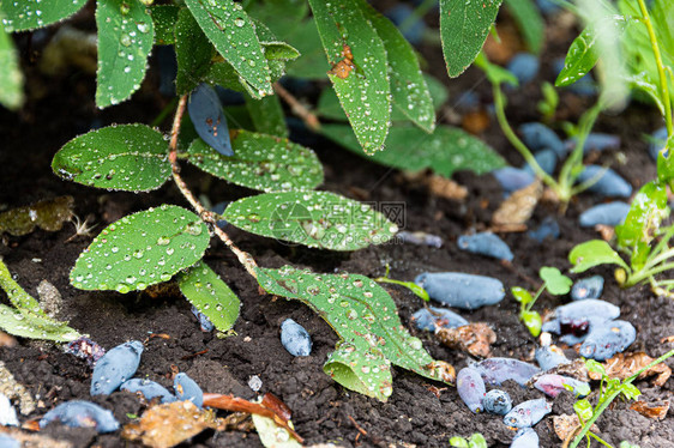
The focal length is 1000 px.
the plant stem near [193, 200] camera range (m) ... 0.27
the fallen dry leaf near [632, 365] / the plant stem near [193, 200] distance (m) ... 0.13
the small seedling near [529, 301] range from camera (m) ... 0.29
